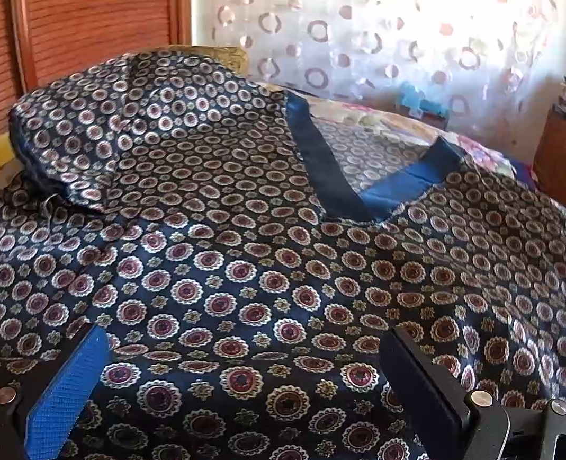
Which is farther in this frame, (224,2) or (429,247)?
(224,2)

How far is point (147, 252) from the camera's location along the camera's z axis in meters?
0.181

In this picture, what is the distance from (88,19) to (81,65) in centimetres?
15.0

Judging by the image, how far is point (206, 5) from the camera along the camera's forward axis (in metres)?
1.776

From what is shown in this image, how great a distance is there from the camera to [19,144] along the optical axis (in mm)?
207

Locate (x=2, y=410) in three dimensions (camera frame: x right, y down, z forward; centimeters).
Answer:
(-6.2, 4.2, 4.4)

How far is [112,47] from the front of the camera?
82.7 cm

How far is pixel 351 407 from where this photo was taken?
0.109 meters

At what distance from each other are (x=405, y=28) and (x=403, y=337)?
2015mm

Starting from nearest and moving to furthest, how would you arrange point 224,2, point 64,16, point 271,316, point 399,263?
point 271,316 < point 399,263 < point 64,16 < point 224,2

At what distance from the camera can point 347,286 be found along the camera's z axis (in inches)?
7.07

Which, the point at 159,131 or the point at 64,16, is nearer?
the point at 159,131

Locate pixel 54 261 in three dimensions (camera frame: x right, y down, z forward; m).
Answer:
(-0.145, 0.020, 0.170)

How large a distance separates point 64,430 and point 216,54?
41.7 cm

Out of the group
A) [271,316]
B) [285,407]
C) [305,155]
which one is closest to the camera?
[285,407]

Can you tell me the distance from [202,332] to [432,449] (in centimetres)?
11.4

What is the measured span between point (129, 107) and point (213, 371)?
0.276 m

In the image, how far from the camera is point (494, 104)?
157.8 centimetres

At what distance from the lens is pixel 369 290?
17.9 centimetres

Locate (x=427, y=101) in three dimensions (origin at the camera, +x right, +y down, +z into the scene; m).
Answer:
(0.873, -0.751, 1.694)

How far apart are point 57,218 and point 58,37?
0.794m

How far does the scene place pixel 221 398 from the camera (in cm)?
9.9

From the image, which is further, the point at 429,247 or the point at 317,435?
the point at 429,247
